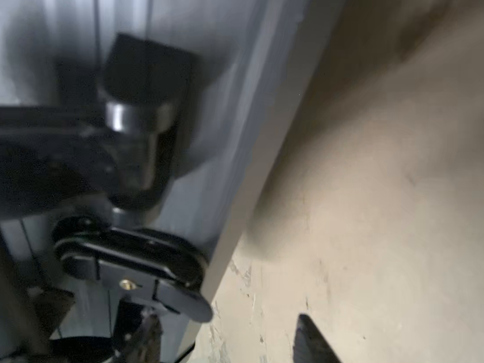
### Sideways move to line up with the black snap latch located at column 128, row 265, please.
3.5 cm left

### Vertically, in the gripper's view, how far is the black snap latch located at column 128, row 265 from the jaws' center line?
1.0 cm up

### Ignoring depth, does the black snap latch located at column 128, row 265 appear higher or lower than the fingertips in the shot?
higher

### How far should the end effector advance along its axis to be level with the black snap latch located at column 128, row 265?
1.4 cm

